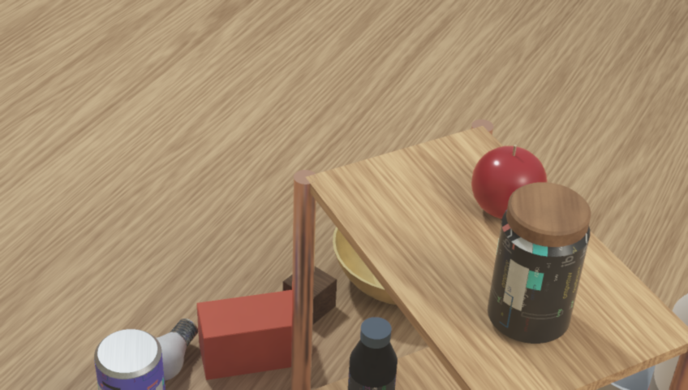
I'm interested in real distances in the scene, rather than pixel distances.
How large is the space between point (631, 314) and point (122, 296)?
659mm

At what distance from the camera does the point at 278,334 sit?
4.073 ft

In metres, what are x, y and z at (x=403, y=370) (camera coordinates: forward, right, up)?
(1.268, 0.066, -0.195)

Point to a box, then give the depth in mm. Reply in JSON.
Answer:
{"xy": [245, 334], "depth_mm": 1230}

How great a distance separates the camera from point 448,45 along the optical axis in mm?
1825

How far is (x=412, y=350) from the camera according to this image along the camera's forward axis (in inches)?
51.48

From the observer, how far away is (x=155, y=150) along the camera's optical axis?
1.581 metres

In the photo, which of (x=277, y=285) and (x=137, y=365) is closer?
(x=137, y=365)

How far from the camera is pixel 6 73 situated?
1714mm

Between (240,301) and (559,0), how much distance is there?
37.50 inches

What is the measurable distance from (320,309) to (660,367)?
418 mm

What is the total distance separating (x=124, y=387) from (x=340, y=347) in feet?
0.941

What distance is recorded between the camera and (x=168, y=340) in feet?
4.079

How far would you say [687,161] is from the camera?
1.609 meters

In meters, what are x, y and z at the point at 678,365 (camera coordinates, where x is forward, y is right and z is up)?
(0.925, 0.271, -0.137)

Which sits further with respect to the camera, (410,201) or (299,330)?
(299,330)

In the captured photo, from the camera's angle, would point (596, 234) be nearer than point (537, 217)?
No

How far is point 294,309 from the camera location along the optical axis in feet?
3.755
